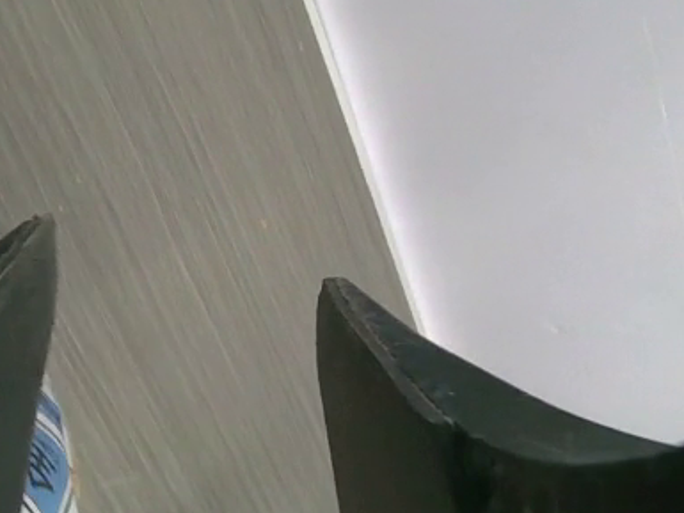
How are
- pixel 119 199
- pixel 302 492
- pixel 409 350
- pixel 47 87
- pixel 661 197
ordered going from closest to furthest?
pixel 409 350 < pixel 47 87 < pixel 119 199 < pixel 661 197 < pixel 302 492

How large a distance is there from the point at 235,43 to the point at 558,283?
0.32 m

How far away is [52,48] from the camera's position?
17.84 inches

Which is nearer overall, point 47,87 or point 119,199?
point 47,87

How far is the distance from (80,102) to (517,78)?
0.31 m

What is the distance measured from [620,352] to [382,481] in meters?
0.60

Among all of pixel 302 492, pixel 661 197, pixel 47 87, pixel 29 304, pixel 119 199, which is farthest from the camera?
pixel 302 492

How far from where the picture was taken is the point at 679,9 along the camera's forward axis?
0.49 meters

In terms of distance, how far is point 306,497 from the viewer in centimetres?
65.5

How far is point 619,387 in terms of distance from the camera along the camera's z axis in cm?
67.7

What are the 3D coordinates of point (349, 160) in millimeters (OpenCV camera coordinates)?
(4, -83, 667)

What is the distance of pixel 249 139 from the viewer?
581 millimetres

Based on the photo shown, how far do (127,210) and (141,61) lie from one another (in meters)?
0.10

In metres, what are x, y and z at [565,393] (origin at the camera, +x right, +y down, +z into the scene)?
(0.186, 0.116, 0.716)

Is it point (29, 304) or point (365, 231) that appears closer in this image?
point (29, 304)

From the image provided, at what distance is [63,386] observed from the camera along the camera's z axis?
47.9 cm

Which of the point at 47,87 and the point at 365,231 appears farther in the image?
the point at 365,231

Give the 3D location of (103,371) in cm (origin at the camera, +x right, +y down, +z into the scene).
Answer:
(-15.9, 7.8, 50.1)

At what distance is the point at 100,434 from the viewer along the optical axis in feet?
1.65

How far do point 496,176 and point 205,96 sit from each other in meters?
0.24

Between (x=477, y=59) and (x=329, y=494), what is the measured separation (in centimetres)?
37.7

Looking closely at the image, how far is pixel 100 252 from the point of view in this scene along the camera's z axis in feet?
1.61

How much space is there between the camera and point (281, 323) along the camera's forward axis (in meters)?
0.62
